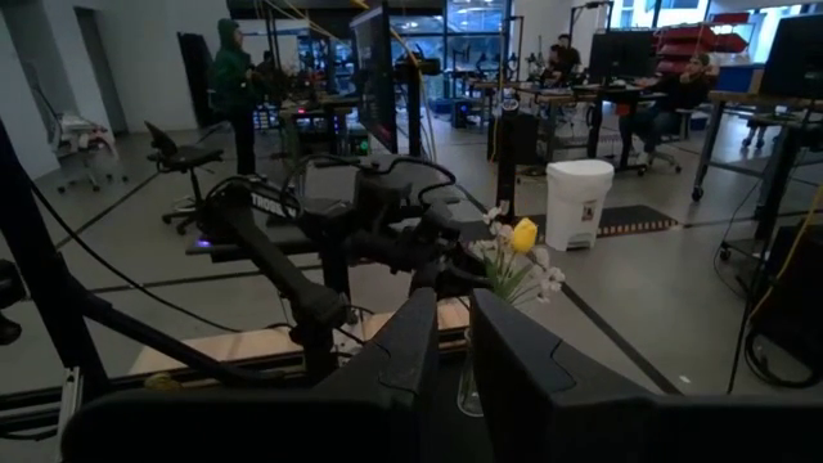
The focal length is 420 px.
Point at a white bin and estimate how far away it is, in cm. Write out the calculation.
Pixel: (579, 179)
Edge pixels: (578, 246), (580, 161)
Apparent size = √((580 - 578)² + (246 - 161)²) = 85 px
Actual size ≈ 61.8 cm
Distance from the camera = focal length × actual size / apparent size = 420 × 61.8 / 85 = 305.4 cm
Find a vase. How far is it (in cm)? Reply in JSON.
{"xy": [470, 405], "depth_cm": 68.4}
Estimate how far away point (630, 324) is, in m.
2.268
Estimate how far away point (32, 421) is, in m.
0.665
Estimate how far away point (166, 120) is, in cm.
567.8
